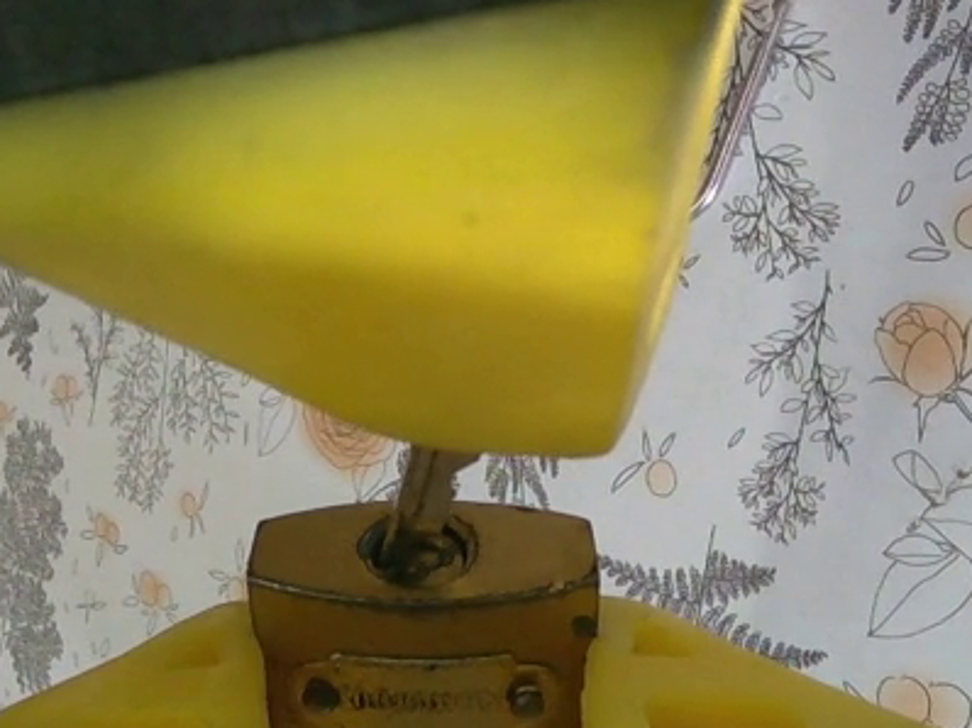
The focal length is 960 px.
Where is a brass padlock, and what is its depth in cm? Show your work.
Location: (433, 685)
Edges: (262, 651), (587, 651)
Apparent size = 587 − 262 = 325 px
True size ≈ 2.8 cm
Depth = focal length × true size ÷ apparent size = 960 × 2.8 ÷ 325 = 8.3 cm
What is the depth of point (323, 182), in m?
0.03
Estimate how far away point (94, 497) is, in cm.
38.5
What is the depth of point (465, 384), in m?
0.05
